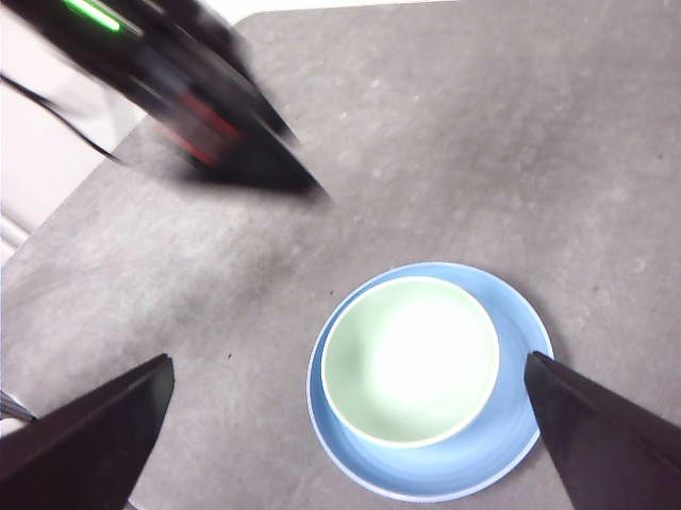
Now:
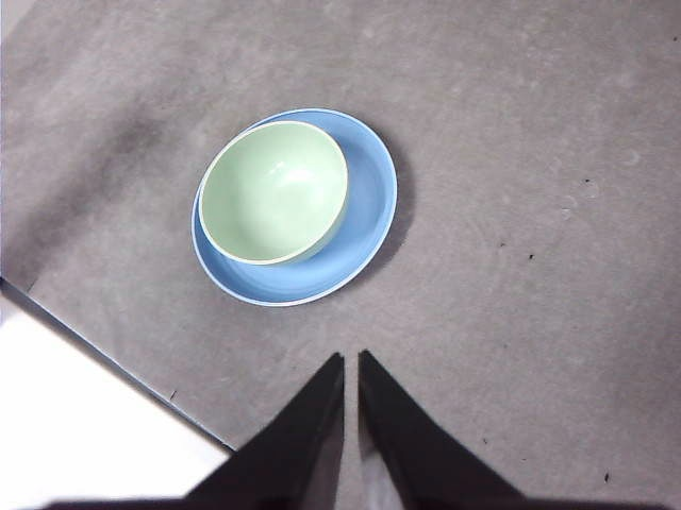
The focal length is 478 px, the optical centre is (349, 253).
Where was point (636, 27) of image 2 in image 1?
[622, 148]
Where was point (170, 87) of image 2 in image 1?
[202, 229]
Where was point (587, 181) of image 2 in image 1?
[595, 290]
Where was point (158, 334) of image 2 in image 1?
[167, 467]
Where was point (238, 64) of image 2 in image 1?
[262, 206]
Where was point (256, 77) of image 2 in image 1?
[277, 215]
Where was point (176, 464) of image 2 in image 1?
out of view
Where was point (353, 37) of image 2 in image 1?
[363, 177]
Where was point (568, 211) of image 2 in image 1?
[580, 321]
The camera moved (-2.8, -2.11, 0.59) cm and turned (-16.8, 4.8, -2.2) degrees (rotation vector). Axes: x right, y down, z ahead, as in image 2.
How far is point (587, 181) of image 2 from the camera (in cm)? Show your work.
Same point in image 1: (595, 290)
Lens distortion: small
With the camera's turn undone = (595, 290) rotated by (16.8, -4.8, 2.2) degrees = (551, 158)
Shift in x = 551 - 587 = -36 px
Pixels from centre = 551 - 349 = 202 px
Depth = (focal length · move right - pixels from centre · move ahead) / shift = (478 · (-2.8) - 202 · 0.59) / (-36) = (-1338.4 - 119.18) / (-36) = -1457.58 / (-36) = 40.5 cm
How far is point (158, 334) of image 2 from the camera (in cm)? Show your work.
Same point in image 1: (167, 467)
Lens distortion: small
With the camera's turn undone = (167, 467) rotated by (16.8, -4.8, 2.2) degrees = (131, 311)
Shift in x = 131 - 158 = -27 px
Pixels from centre = 131 - 349 = -218 px
Depth = (focal length · move right - pixels from centre · move ahead) / shift = (478 · (-2.8) - (-218) · 0.59) / (-27) = (-1338.4 - (-128.62)) / (-27) = -1209.78 / (-27) = 44.8 cm
